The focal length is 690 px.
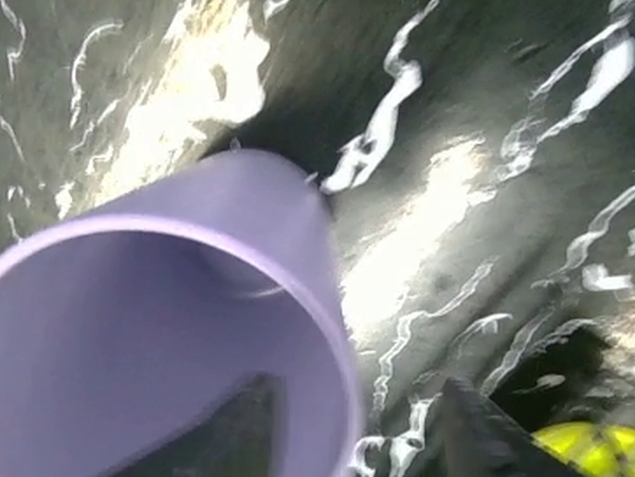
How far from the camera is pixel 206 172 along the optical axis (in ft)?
0.66

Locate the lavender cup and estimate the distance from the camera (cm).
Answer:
(141, 344), 21.3 cm

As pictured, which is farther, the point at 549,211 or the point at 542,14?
the point at 549,211

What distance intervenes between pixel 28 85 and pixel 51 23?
0.02m

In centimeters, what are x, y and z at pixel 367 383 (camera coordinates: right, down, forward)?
(2.1, 6.0, 28.0)

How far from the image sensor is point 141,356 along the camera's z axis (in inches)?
8.26

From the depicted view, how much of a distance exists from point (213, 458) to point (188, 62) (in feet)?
0.59

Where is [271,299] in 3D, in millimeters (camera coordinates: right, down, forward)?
(-18, 24, 266)

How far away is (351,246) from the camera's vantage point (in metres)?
0.26

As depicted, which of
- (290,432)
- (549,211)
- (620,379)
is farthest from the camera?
(620,379)

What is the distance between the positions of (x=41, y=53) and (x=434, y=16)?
0.443 ft

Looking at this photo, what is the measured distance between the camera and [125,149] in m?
0.26

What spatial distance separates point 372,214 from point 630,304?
0.356 feet

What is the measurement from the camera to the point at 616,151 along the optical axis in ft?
0.79

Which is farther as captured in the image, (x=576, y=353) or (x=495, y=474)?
(x=576, y=353)

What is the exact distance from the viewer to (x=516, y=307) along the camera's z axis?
0.867ft

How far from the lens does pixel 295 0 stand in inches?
9.27

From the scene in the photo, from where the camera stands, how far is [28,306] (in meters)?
0.16
